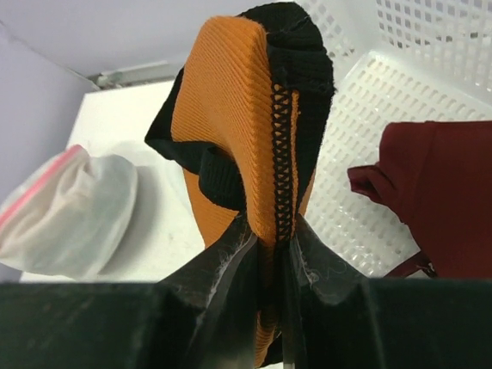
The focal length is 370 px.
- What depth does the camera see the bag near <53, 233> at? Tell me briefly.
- 41.1 centimetres or so.
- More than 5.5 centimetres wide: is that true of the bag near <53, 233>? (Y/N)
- Y.
